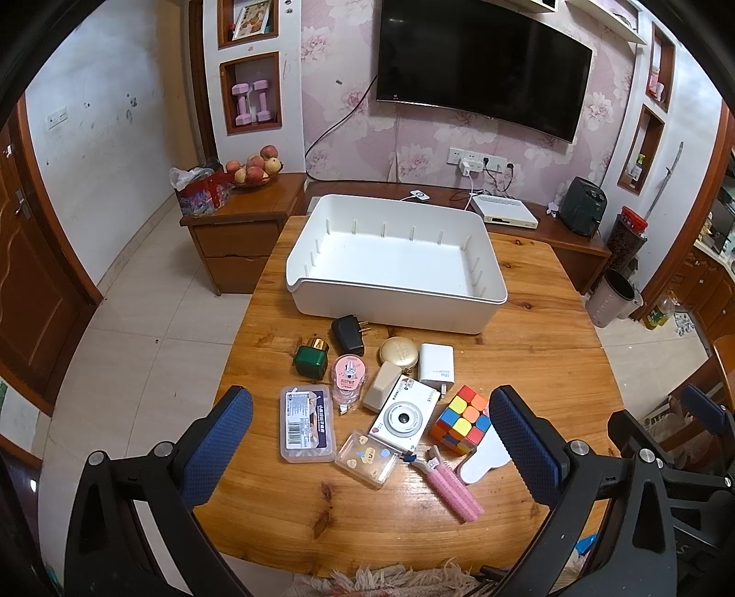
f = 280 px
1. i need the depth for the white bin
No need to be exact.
0.51m
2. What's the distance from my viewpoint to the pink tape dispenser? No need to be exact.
0.34m
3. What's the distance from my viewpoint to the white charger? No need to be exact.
0.35m
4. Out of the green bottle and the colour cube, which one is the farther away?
The green bottle
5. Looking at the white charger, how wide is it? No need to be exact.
0.05m
